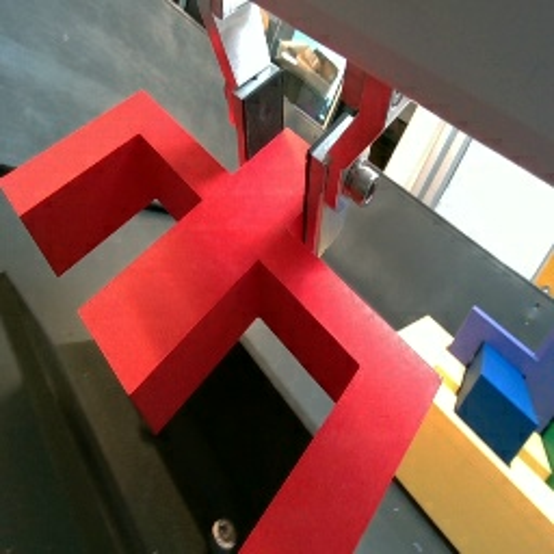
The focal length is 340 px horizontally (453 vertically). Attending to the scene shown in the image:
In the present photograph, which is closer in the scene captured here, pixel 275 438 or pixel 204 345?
pixel 204 345

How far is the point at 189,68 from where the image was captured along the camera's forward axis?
0.417 metres

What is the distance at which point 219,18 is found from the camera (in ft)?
0.395

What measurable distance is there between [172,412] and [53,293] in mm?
119

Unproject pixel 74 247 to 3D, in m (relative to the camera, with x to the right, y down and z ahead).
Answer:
(-0.086, -0.009, 0.147)

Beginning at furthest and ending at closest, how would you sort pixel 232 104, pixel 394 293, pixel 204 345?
1. pixel 394 293
2. pixel 232 104
3. pixel 204 345

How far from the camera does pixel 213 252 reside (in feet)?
0.383

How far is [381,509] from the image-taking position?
0.694ft

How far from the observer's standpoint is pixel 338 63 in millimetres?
2804

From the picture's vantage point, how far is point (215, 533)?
0.127 meters

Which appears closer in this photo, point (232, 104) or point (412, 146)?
point (232, 104)

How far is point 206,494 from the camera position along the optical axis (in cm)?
14.5

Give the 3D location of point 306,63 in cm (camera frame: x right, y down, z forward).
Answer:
(29.8, -134.9, 283.9)

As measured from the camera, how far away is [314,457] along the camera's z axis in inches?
3.47

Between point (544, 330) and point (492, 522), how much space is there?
1.079ft

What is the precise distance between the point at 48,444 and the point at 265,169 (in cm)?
10.0

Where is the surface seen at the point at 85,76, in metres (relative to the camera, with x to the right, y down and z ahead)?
(-0.165, -0.133, 0.298)

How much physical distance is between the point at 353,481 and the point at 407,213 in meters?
0.499

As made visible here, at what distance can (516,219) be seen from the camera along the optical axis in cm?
54.3

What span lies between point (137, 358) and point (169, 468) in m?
0.063

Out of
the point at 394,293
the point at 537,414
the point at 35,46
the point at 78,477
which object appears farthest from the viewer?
the point at 394,293

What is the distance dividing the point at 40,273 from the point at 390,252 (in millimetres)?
474

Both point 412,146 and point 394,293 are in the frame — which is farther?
point 412,146
